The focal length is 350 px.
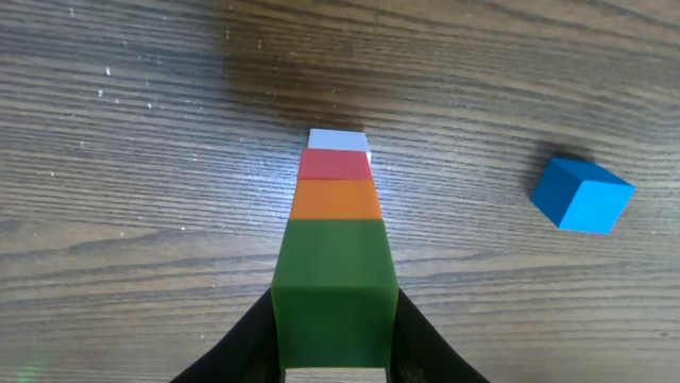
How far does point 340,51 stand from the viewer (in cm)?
14.6

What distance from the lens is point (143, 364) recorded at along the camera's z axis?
0.234 metres

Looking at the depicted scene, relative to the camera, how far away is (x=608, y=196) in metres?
0.153

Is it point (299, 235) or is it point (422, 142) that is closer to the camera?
point (299, 235)

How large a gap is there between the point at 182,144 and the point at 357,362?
0.130m

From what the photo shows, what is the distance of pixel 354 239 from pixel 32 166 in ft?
0.563

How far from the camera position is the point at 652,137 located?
17.0cm

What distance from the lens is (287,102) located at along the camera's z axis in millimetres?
156

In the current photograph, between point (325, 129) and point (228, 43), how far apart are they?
0.054 meters

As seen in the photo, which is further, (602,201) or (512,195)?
(512,195)

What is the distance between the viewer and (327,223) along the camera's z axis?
0.304ft

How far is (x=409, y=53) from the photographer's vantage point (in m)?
0.148

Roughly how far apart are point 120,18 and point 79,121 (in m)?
0.051

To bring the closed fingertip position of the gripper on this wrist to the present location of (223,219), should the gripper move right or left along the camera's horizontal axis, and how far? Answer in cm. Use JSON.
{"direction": "left", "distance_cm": 6.1}

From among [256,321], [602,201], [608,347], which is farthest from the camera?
[608,347]

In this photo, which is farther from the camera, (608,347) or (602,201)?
(608,347)

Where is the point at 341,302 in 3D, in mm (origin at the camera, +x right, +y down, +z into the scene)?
(1, 23, 74)

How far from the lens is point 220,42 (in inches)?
5.63

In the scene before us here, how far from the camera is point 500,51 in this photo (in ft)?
0.487

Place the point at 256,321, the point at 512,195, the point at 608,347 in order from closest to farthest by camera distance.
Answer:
the point at 256,321
the point at 512,195
the point at 608,347

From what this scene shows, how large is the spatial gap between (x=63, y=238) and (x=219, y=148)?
0.340 feet

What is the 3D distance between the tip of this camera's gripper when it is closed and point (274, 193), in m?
0.090

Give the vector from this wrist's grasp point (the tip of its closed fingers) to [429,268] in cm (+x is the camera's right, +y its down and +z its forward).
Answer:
(5.3, 1.2, 10.4)

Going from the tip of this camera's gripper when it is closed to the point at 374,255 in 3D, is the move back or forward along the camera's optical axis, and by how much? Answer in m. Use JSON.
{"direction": "back", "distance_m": 0.018}

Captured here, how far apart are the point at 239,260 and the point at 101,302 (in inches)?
3.61

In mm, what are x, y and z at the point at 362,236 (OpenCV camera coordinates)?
(6, 10, 88)

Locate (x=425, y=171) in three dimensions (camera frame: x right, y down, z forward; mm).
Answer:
(44, -12, 174)
